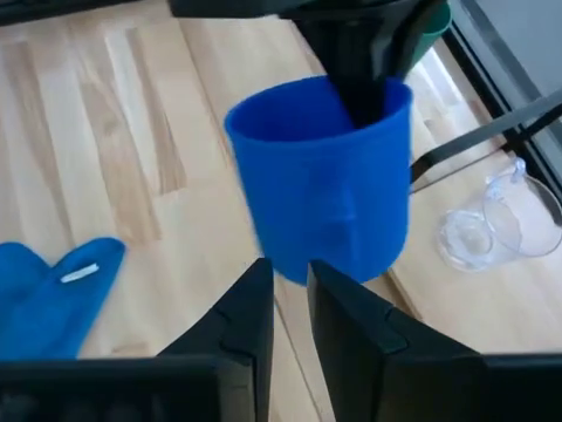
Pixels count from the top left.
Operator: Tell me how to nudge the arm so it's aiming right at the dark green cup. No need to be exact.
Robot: Right 20 cm, up 11 cm
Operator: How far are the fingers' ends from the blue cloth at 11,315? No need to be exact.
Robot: About 35 cm
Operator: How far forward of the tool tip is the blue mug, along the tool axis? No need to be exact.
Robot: About 4 cm
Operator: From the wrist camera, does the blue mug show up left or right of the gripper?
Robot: Right
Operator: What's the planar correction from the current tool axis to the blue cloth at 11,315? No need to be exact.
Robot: Left 24 cm, down 16 cm
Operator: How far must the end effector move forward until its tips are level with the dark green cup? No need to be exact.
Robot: About 39 cm
